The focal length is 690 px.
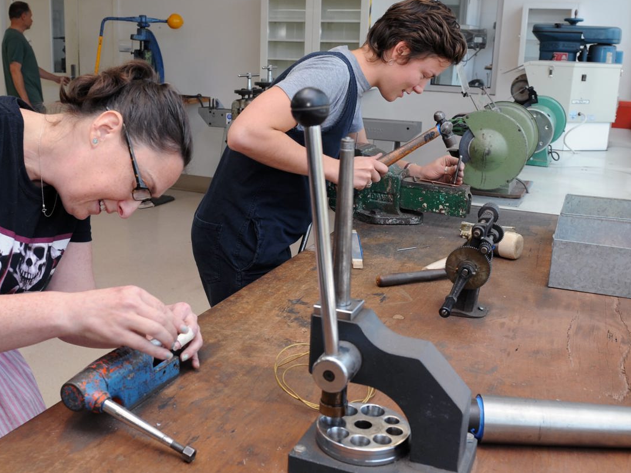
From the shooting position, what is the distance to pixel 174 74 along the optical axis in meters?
6.21

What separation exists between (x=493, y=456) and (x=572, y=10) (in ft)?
15.2

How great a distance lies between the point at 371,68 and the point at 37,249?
968 millimetres

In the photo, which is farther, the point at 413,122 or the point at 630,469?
the point at 413,122

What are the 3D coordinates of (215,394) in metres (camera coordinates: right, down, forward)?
(-0.14, 0.22, 0.98)

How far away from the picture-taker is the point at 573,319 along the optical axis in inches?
53.3

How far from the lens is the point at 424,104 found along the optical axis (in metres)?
5.42

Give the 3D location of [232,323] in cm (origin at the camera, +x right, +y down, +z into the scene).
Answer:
(-15, 15, 123)

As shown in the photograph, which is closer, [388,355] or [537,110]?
[388,355]

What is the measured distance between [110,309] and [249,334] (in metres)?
0.36

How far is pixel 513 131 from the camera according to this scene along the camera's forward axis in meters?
2.16

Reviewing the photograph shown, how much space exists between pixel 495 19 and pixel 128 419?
491cm

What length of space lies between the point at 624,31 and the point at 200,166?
11.9 feet

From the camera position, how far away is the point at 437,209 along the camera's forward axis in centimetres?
210

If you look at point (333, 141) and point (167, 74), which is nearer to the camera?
point (333, 141)

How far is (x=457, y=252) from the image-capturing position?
1.35 metres

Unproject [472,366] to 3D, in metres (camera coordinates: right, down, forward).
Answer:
(0.25, 0.21, 1.13)

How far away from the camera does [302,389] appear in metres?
1.01

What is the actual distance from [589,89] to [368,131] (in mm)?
2060

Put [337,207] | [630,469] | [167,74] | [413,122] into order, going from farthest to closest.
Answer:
[167,74]
[413,122]
[630,469]
[337,207]

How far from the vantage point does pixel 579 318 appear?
4.46ft

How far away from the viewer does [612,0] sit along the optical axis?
4.81m

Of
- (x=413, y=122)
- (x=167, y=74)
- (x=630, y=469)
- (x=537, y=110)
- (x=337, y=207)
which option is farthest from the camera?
(x=167, y=74)
